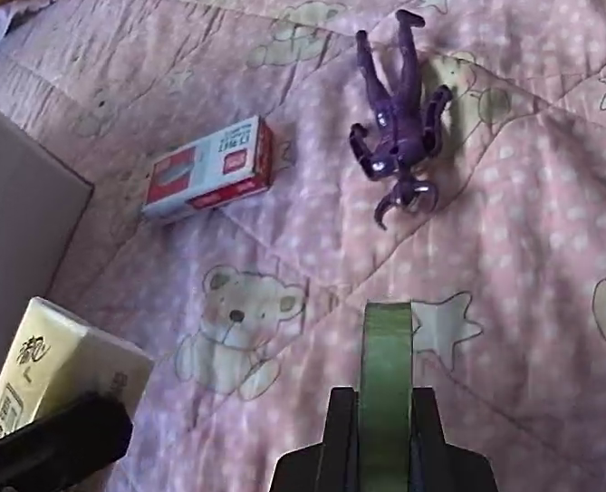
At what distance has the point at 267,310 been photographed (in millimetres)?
227

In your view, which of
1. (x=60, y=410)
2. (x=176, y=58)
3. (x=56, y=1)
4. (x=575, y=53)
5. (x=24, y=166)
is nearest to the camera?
(x=60, y=410)

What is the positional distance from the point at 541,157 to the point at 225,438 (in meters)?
0.163

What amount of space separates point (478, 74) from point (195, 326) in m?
0.167

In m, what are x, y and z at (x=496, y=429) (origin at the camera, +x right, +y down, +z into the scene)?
(0.059, 0.057, 0.160)

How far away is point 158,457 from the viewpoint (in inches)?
8.68

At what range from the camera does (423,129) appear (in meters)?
0.221

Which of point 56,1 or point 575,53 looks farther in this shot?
point 56,1

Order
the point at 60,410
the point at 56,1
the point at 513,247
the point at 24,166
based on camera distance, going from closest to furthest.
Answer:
the point at 60,410 → the point at 513,247 → the point at 24,166 → the point at 56,1

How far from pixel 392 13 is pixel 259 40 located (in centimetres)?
9.0

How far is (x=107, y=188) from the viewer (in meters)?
0.338

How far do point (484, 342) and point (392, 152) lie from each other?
0.282 feet

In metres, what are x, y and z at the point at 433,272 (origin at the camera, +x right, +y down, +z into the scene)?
(0.047, 0.009, 0.197)

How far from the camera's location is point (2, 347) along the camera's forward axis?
0.293 meters

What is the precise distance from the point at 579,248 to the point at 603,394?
5.1 cm

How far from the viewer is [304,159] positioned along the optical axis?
0.258 meters

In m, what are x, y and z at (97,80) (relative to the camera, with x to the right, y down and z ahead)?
(-0.176, -0.138, 0.435)

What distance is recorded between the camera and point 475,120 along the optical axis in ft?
0.717

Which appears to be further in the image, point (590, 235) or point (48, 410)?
point (590, 235)

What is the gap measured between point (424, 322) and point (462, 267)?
0.078 feet

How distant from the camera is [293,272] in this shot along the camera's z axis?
22.9 centimetres

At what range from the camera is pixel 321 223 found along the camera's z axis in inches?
9.25
